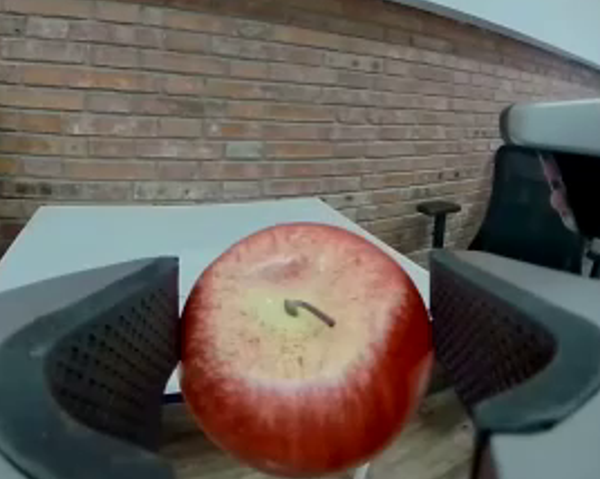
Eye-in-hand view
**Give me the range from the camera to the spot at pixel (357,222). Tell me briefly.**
About 121 cm.

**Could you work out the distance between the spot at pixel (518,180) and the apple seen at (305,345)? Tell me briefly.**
About 156 cm.

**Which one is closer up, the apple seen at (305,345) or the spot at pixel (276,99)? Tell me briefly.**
The apple seen at (305,345), by the look of it.

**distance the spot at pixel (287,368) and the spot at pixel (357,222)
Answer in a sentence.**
It's about 115 cm.

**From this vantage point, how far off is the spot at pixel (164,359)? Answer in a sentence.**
The spot at pixel (164,359) sits about 9 cm away.

